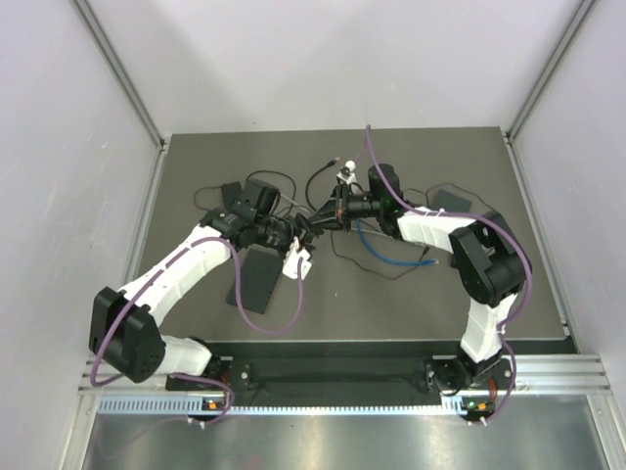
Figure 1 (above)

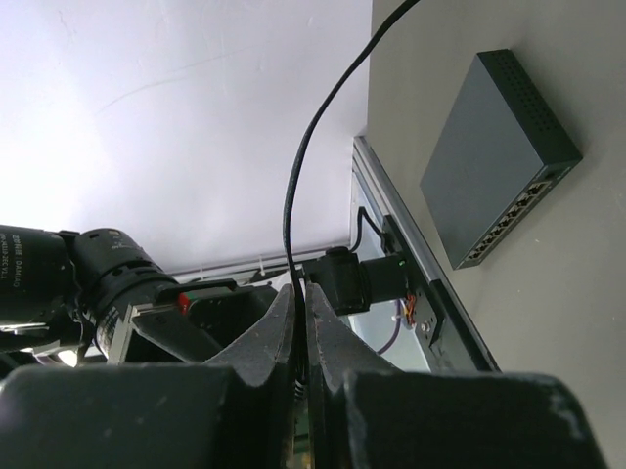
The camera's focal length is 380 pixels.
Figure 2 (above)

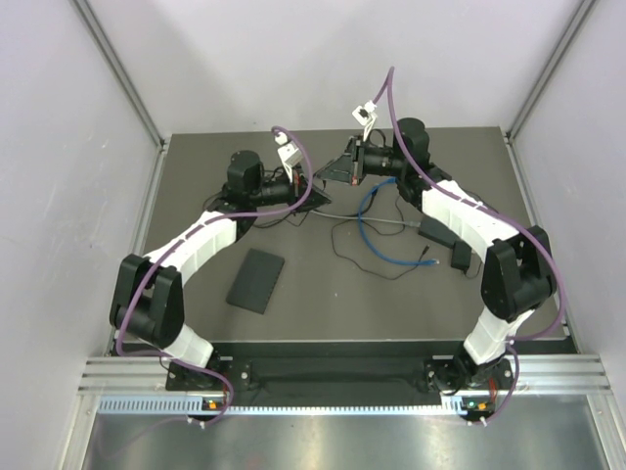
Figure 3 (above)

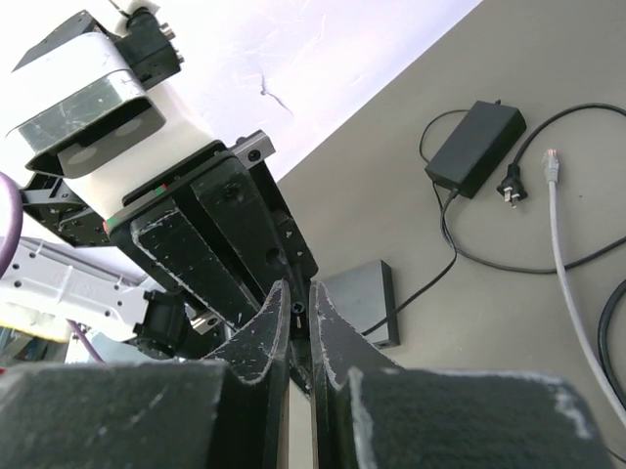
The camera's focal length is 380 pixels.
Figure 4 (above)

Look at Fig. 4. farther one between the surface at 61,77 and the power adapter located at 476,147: the power adapter located at 476,147
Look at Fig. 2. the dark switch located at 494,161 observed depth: 26.6 cm
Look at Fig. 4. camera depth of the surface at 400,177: 53.2 cm
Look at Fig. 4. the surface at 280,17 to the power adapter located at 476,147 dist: 38.5 cm
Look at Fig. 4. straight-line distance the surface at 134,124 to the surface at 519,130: 43.1 cm
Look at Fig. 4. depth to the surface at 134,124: 13.1 cm
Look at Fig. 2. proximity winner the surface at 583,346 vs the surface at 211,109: the surface at 583,346
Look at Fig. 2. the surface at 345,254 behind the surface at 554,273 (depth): 26.0 cm
